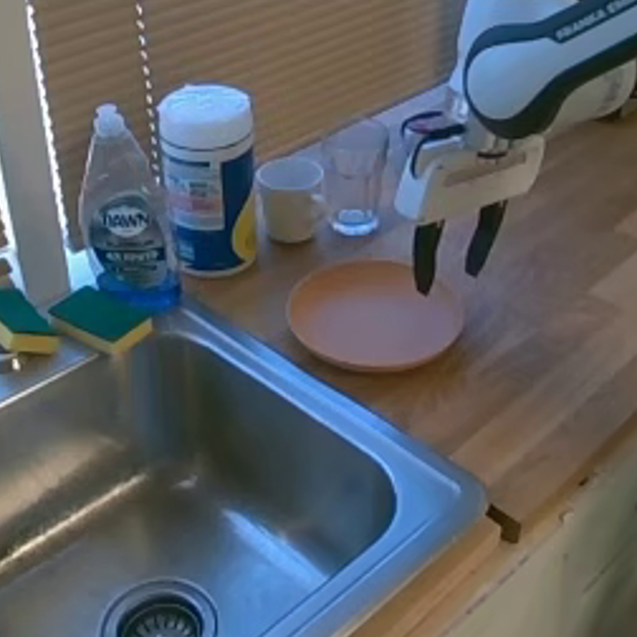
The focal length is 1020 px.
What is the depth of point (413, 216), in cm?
101.1
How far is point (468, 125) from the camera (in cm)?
101.0
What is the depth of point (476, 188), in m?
1.057
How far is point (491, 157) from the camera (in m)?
1.033
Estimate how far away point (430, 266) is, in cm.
107.3
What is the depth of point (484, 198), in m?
1.074
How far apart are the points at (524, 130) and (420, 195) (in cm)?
15.3
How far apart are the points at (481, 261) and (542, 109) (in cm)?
31.4
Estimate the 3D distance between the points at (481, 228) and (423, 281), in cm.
9.8
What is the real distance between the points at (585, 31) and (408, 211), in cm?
27.2
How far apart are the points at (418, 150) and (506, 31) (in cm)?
16.5
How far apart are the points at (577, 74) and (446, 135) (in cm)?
19.8
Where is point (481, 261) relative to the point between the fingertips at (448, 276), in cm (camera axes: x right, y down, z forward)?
3.9, -1.6, 1.2
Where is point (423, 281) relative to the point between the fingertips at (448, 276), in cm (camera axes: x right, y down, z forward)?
-3.3, 0.3, -3.8
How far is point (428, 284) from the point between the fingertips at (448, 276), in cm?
5.1
